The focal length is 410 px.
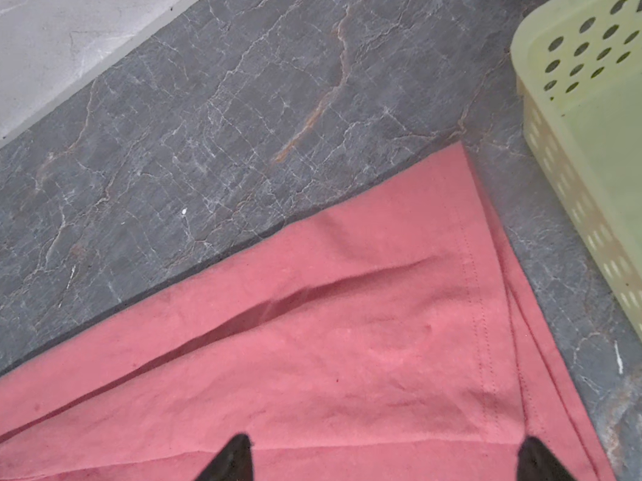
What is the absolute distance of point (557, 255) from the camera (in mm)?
213

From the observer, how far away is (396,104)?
271mm

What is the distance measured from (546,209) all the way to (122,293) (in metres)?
0.312

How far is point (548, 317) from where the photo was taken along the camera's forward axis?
21.1cm

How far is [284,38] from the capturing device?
1.048 feet

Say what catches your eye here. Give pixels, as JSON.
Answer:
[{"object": "pale green basket", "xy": [573, 197]}]

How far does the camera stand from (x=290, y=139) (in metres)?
0.302

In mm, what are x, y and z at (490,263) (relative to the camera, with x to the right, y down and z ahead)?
(97, 13, 223)

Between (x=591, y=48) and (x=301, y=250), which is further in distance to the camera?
(x=301, y=250)

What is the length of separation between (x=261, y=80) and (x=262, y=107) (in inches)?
0.83

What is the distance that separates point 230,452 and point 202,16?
35.7 centimetres

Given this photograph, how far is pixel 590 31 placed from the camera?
0.536ft

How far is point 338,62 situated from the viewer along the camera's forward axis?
296 mm

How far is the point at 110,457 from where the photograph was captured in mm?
315

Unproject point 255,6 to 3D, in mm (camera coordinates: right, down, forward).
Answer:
(-51, -179, 337)

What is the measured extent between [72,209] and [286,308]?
220 millimetres

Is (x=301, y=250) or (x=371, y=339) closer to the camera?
(x=371, y=339)

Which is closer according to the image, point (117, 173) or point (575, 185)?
point (575, 185)
